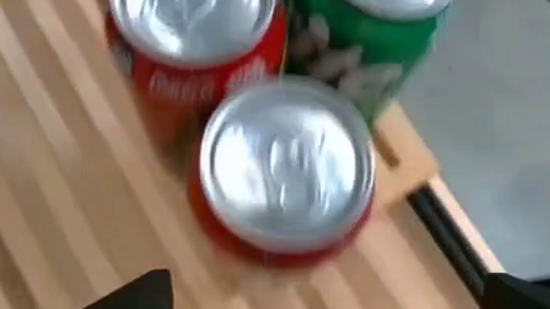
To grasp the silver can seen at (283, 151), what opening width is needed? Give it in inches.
2.1 in
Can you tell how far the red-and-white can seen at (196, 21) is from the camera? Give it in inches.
5.9 in
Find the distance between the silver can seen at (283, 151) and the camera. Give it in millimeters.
143 mm
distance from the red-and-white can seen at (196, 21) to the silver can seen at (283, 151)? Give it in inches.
2.0 in
